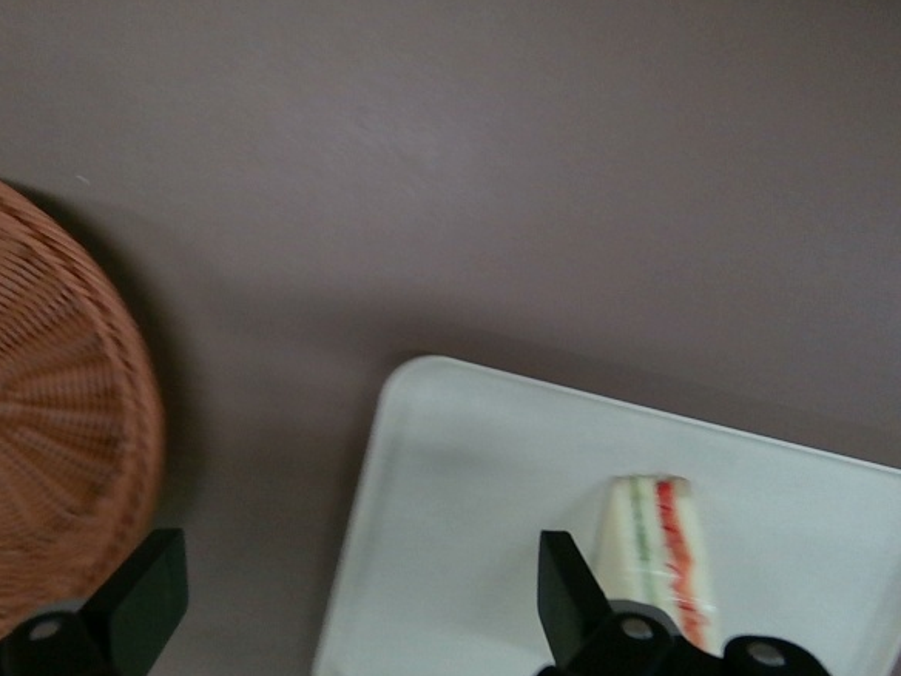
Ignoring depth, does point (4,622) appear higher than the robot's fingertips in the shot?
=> No.
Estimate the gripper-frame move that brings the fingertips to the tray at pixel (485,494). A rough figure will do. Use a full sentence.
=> It's 6 cm right, 8 cm down and 22 cm forward in the gripper's frame.
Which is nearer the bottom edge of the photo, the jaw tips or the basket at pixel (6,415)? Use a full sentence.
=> The jaw tips are nearer the bottom of the photo than the basket at pixel (6,415).
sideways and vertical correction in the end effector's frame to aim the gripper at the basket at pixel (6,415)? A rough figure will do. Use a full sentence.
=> It's 24 cm left and 3 cm down in the gripper's frame.
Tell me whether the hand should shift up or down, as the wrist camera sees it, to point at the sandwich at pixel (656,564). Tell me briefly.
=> The answer is down.
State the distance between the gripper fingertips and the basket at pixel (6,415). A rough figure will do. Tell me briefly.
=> About 32 cm.
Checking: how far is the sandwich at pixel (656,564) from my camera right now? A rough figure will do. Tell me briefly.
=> The sandwich at pixel (656,564) sits about 35 cm away.
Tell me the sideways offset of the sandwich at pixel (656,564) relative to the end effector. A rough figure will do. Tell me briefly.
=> For the sandwich at pixel (656,564): 16 cm right.
